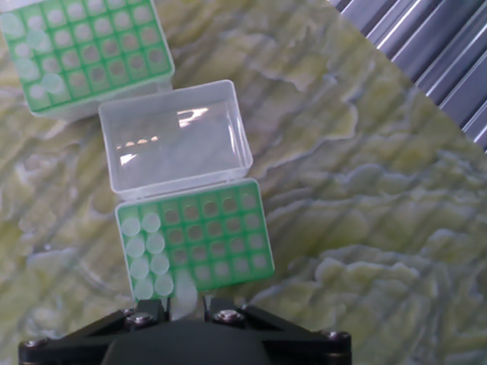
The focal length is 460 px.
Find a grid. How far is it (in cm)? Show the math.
Position in the image: (87, 47)
Edges: (15, 65), (158, 23)
Span in the image = √((158 - 15)² + (65 - 23)²) = 149 px
Physical span ≈ 11.9 cm
Distance from the camera = focal length · physical span / span in the image = 460 · 11.9 / 149 = 36.7 cm
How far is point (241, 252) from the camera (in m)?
0.389
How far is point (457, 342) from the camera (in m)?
0.548
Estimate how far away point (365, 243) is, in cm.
53.5
